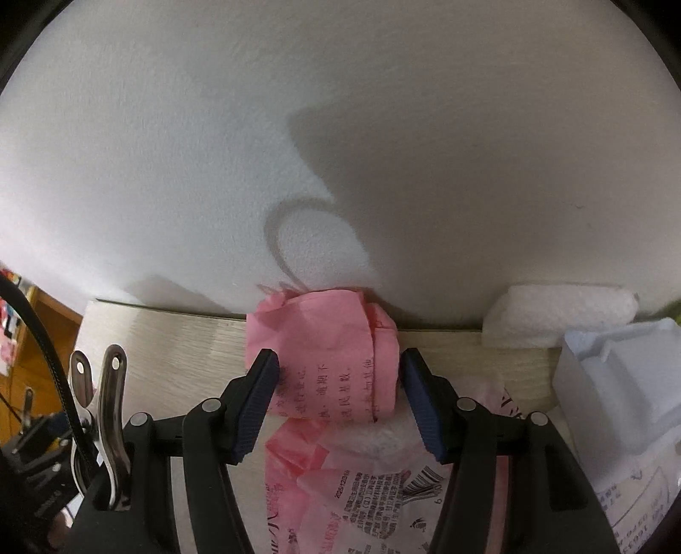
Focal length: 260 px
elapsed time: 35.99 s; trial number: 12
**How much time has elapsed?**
35.99 s

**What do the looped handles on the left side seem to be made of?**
They seem to be made of shiny metal.

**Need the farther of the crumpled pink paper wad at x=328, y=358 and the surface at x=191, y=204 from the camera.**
the crumpled pink paper wad at x=328, y=358

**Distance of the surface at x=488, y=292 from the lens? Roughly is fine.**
around 10 cm

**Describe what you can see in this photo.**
A black two-fingered gripper reaches toward a crumpled pink piece with printed text, which sits on a pale surface against a large whitish-grey backdrop. Below it is a pink and clear printed wrapper, and to the right are a white folded wad and a translucent pale plastic item. A pair of metal handles and a black cable show on the left.

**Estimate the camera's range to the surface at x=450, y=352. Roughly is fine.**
around 12 cm

